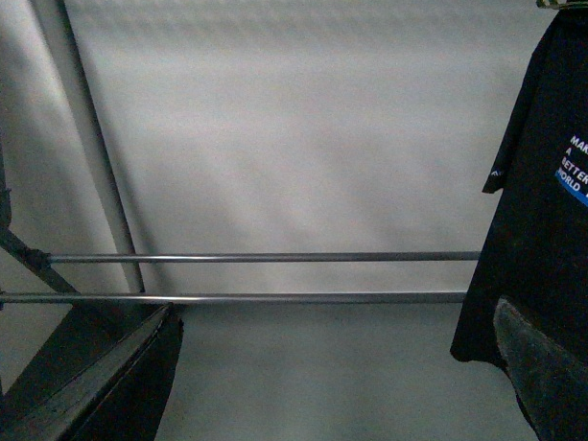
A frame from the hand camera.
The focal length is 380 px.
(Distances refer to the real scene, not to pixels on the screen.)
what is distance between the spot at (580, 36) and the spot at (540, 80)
2.9 inches.

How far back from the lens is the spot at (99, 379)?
2.8 inches.

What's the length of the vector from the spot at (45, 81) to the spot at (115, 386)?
51.8 inches.

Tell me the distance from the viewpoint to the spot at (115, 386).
2.8 inches.

